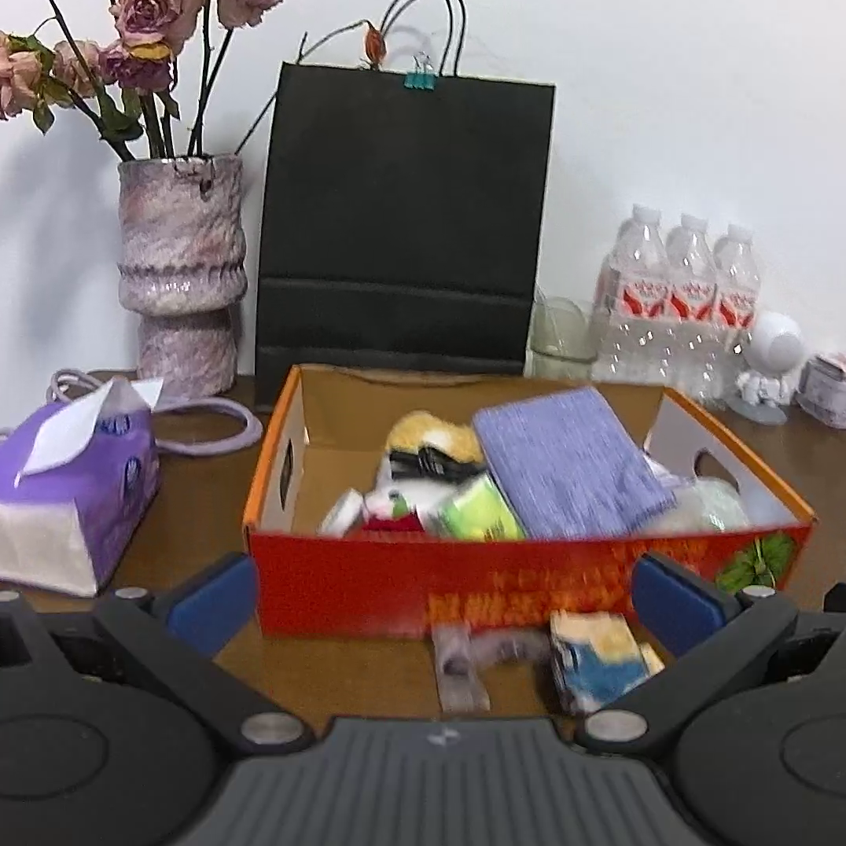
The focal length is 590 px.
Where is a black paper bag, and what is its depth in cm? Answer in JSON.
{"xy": [402, 223], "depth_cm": 50.4}
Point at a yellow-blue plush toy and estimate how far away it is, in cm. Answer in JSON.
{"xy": [594, 651], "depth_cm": 27.4}
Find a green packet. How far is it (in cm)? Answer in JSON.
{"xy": [478, 510], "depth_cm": 33.1}
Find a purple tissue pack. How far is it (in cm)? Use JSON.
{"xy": [56, 491], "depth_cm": 26.5}
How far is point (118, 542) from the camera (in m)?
0.315
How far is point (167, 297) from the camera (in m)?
0.489
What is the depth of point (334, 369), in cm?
46.5
